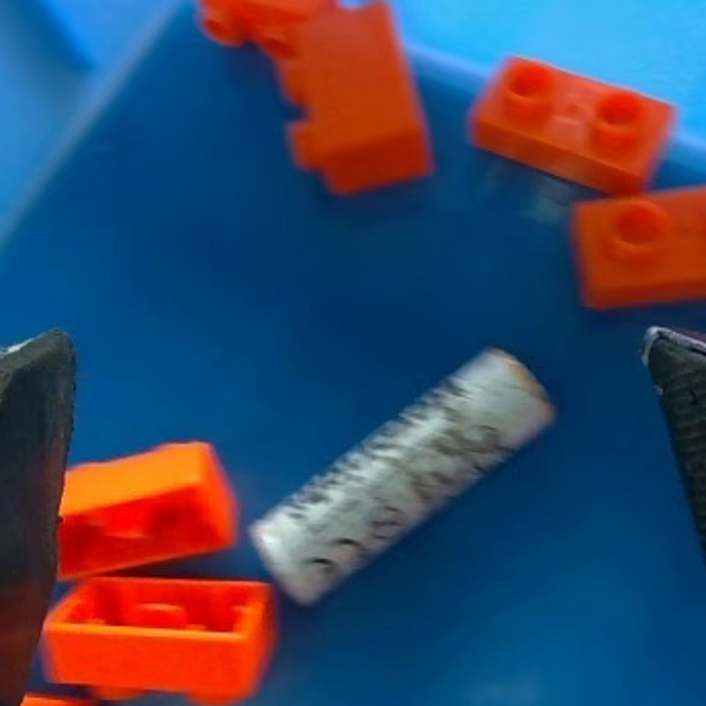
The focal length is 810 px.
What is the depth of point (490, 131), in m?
0.140
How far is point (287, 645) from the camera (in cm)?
12.1
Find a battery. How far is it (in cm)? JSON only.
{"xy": [426, 457], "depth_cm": 11.6}
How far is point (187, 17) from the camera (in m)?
0.176
